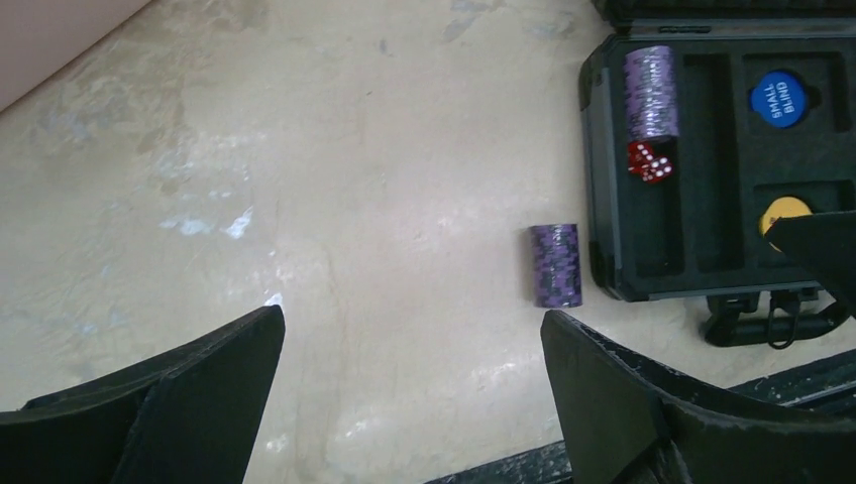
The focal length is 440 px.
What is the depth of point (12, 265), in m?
0.34
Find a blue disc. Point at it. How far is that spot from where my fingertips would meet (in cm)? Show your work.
Where the fingertips would meet: pixel (411, 316), depth: about 14.8 cm
Blue disc: pixel (778, 98), depth: about 37.0 cm
Forward = object depth - fingertip depth = 37.0 - 14.8 = 22.2 cm
Right of the fingertips: about 30.4 cm
Down from the fingertips: about -15.0 cm
Total distance = sqrt(forward^2 + right^2 + down^2) = sqrt(22.2^2 + 30.4^2 + (-15.0)^2) = 40.5 cm
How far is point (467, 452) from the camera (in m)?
0.38
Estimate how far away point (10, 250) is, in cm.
33.5
